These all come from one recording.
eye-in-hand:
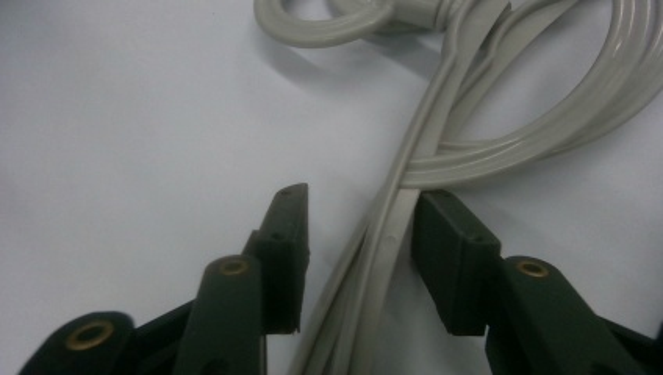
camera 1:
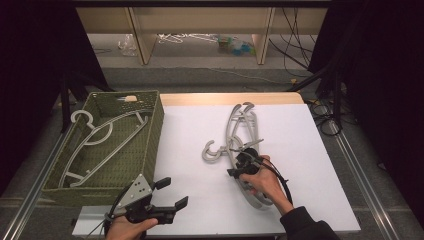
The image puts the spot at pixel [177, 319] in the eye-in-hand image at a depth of 6.5 centimetres.
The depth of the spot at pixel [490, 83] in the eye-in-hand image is 11.5 centimetres.
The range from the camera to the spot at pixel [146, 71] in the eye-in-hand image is 15.4 centimetres.
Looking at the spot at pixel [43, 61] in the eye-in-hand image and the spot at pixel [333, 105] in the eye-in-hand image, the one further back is the spot at pixel [43, 61] in the eye-in-hand image.
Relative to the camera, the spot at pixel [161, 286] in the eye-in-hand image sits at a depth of 12.1 centimetres.
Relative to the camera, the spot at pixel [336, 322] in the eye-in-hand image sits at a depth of 10.3 centimetres.
